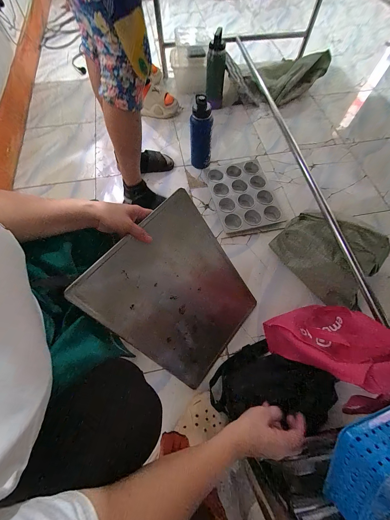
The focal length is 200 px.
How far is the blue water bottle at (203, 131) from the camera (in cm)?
79.9
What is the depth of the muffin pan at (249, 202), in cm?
83.6
